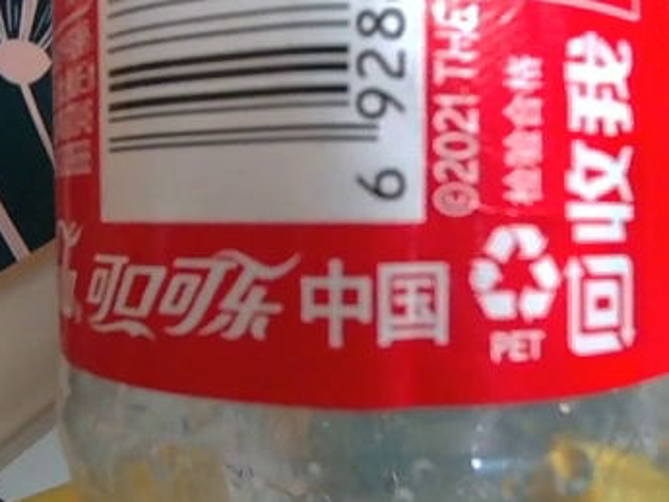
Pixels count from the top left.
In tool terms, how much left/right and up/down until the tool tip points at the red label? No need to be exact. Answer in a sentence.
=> You'd go 0.00 m right and 0.05 m up.
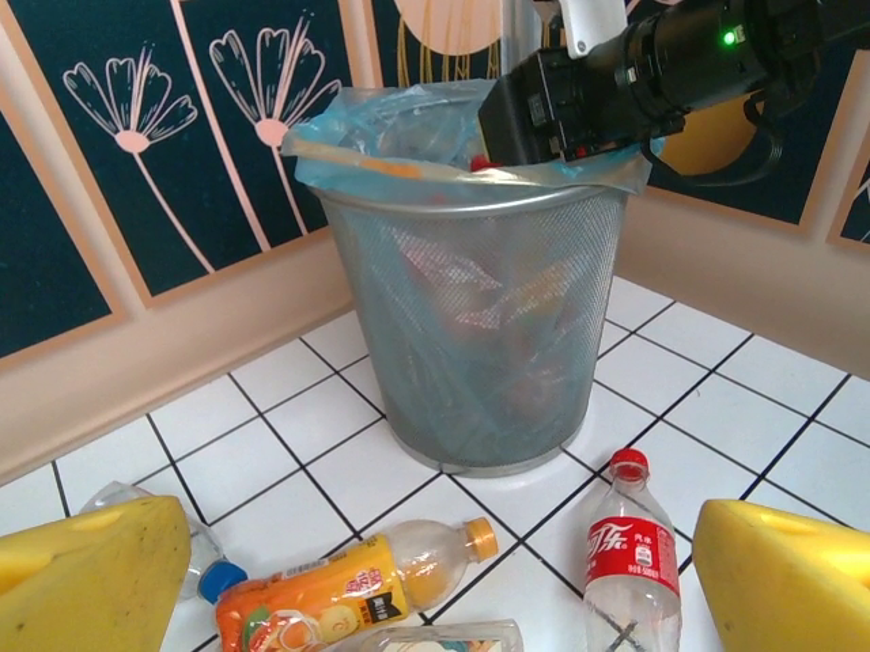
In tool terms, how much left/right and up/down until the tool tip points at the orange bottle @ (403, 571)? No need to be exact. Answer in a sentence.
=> You'd go 0.02 m left and 0.25 m down.
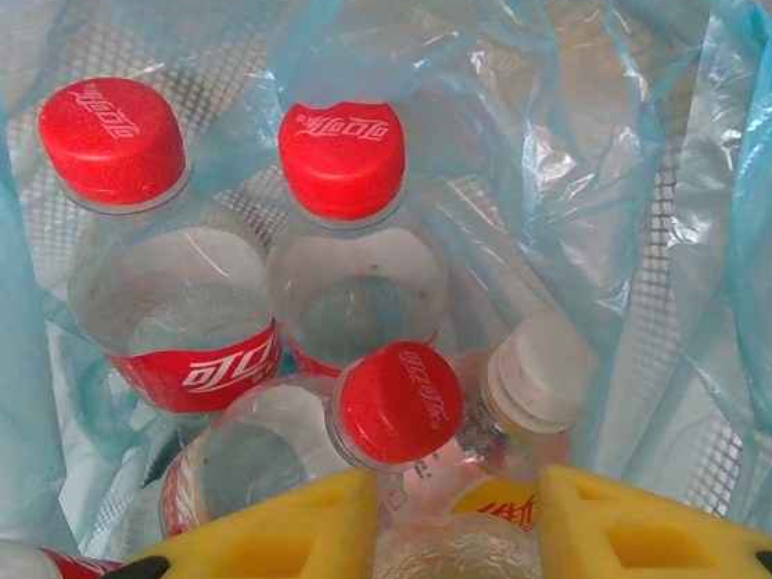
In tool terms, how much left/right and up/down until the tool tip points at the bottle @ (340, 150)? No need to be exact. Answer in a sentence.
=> You'd go 0.03 m left and 0.05 m up.
